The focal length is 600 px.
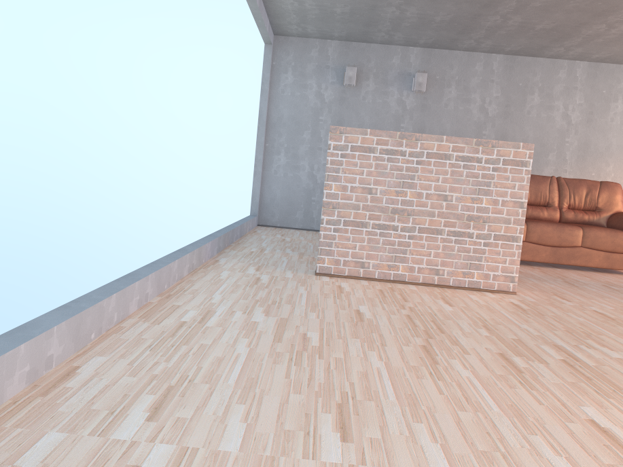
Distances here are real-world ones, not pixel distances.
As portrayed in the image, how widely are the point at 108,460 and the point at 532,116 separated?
7455mm

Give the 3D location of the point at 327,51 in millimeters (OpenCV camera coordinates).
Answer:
(200, -2340, 7712)

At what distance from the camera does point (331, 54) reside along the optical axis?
7716 millimetres

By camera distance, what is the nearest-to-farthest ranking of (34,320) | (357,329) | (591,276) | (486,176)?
(34,320) → (357,329) → (486,176) → (591,276)

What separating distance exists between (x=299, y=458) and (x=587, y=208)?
20.5 ft

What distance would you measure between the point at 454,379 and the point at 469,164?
7.56 feet

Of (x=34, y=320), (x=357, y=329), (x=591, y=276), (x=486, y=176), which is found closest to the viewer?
(x=34, y=320)

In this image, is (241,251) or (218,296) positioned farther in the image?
(241,251)

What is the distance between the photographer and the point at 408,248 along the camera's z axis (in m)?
4.25

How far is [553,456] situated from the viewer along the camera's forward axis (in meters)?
1.62

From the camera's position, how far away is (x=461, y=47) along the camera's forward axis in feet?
24.5

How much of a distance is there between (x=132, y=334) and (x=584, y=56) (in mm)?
6961

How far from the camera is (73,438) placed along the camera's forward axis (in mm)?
1444

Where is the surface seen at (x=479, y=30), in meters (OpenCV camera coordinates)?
(1.86, -2.24, 6.66)

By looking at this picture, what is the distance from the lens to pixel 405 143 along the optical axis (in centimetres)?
419

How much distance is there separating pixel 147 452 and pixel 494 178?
3359 mm

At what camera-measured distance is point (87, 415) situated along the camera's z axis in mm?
1581

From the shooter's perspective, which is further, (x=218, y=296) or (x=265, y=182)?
(x=265, y=182)

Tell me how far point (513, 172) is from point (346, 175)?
1.16 meters

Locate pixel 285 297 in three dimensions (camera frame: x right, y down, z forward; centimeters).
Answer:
(-15, 36, 339)

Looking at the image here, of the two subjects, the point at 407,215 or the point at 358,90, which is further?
the point at 358,90

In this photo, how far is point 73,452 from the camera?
1.38 meters

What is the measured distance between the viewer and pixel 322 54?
7719 mm
